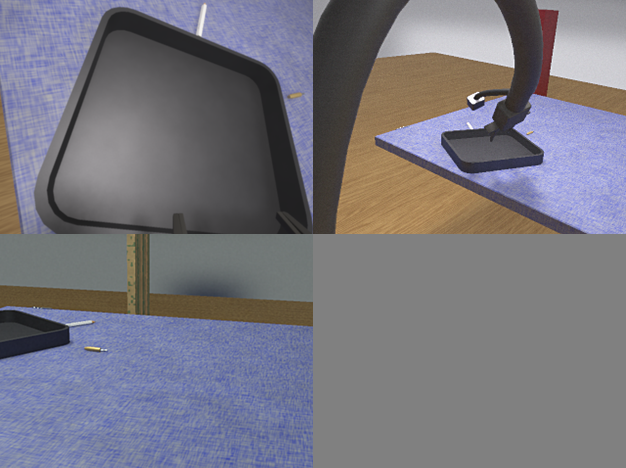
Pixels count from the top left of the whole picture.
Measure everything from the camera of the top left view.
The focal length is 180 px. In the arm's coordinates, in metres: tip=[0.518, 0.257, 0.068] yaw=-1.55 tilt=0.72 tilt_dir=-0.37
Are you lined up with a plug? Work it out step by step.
Plug: at (295, 95)
Where the gripper would land if lowered vertically: (167, 205)
Error right in the image ≈ 0.220 m
Error up in the image ≈ 0.144 m
Image right, in the arm's axes = (cos(yaw), sin(yaw)) = (cos(-1.55), sin(-1.55)) = (0.021, -1.000)
Image up, in the arm's axes = (-sin(yaw), cos(yaw)) = (1.000, 0.021)
Move = error right * image right + error up * image up = 0.220 * (0.021, -1.000) + 0.144 * (1.000, 0.021) = (0.149, -0.217) m
Goal = tip + move = (0.518, 0.257) + (0.149, -0.217) = (0.667, 0.040) m
Length of the move = sqrt(0.149^2 + (-0.217)^2) = 0.263 m
Lined up (within 0.02 m)? 0.263 >= 0.02, so no
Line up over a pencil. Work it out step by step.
Pencil: at (201, 20)
Where the gripper would land if lowered vertically: (167, 205)
Error right in the image ≈ 0.063 m
Error up in the image ≈ 0.246 m
Image right, in the arm's axes = (cos(yaw), sin(yaw)) = (cos(-1.55), sin(-1.55)) = (0.021, -1.000)
Image up, in the arm's axes = (-sin(yaw), cos(yaw)) = (1.000, 0.021)
Move = error right * image right + error up * image up = 0.063 * (0.021, -1.000) + 0.246 * (1.000, 0.021) = (0.247, -0.058) m
Goal = tip + move = (0.518, 0.257) + (0.247, -0.058) = (0.765, 0.199) m
Length of the move = sqrt(0.247^2 + (-0.058)^2) = 0.254 m
Lined up before moving (within 0.02 m)? 0.254 >= 0.02, so no
